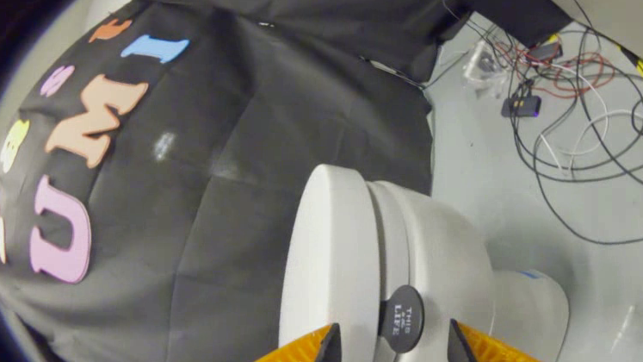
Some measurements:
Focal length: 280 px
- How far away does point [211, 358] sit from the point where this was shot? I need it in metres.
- Roughly 0.543m from the viewpoint.
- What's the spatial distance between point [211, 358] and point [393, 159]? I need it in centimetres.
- Just about 88.1cm.
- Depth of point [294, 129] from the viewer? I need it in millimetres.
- Estimated at 867mm.
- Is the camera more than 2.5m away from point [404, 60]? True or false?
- False.
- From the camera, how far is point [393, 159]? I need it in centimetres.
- Looks like 91.9cm.
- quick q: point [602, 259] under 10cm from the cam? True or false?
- False.
